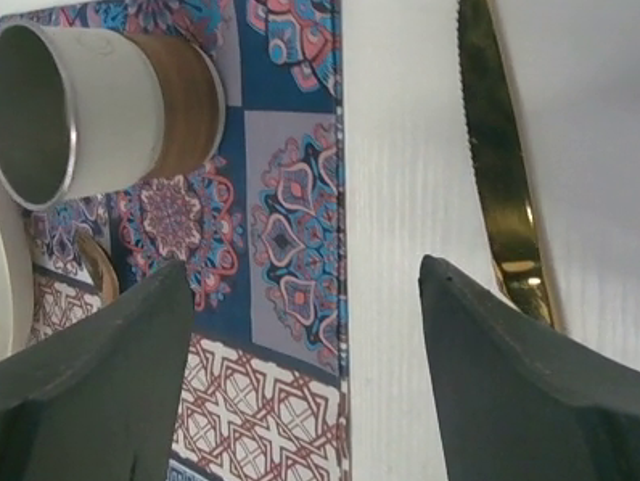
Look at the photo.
i need the depth for the point at column 565, row 192
A rough figure will do.
207 mm

i need the depth for the point at column 233, row 375
A rough figure will do.
332 mm

i need the depth for the point at column 434, row 464
A rough figure will do.
264 mm

i need the depth for the point at column 235, row 475
A rough figure will do.
353 mm

